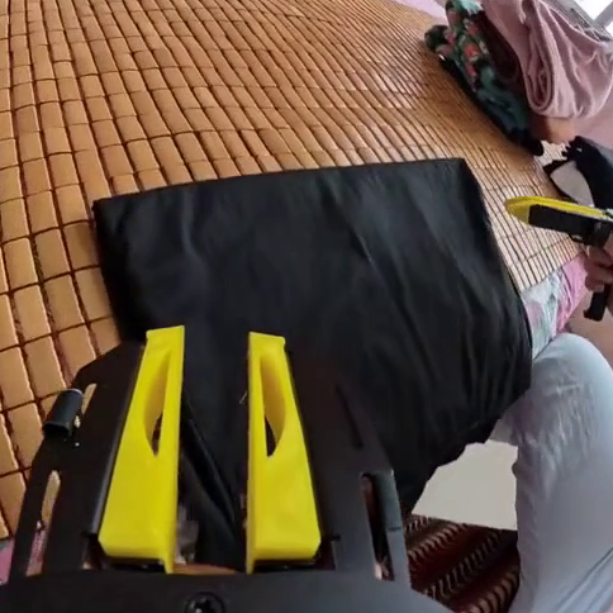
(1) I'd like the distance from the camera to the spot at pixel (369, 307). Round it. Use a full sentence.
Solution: The spot at pixel (369, 307) has a depth from the camera of 0.34 metres.
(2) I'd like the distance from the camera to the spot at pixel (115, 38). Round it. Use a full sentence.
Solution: The spot at pixel (115, 38) has a depth from the camera of 0.35 metres.
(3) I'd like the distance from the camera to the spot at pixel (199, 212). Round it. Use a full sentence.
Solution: The spot at pixel (199, 212) has a depth from the camera of 0.29 metres.
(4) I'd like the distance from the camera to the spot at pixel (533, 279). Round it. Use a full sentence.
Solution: The spot at pixel (533, 279) has a depth from the camera of 0.54 metres.
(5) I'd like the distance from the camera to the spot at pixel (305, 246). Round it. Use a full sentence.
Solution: The spot at pixel (305, 246) has a depth from the camera of 0.33 metres.
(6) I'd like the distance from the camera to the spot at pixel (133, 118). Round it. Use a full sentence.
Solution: The spot at pixel (133, 118) has a depth from the camera of 0.31 metres.
